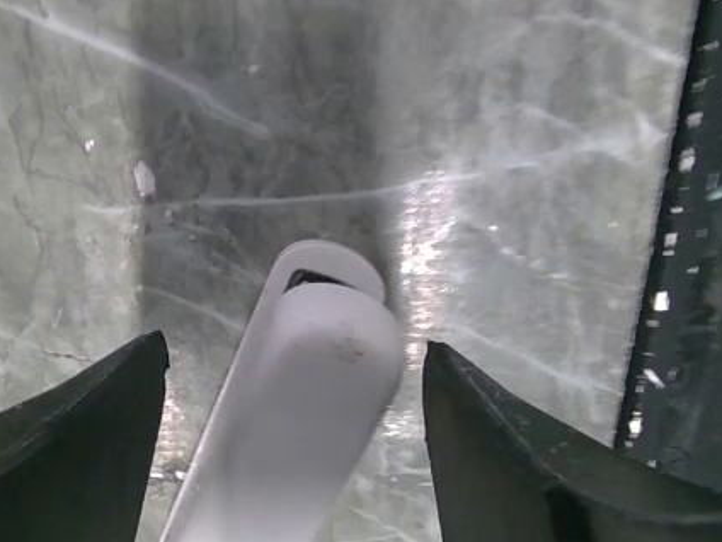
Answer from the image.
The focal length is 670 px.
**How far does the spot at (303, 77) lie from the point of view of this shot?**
6.3 in.

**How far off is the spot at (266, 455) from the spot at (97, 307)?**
2.7 in.

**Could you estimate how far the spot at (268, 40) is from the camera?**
6.2 in.

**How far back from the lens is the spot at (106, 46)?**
6.0 in.

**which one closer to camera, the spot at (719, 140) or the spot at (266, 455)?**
The spot at (266, 455).

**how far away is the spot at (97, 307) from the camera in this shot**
6.7 in.

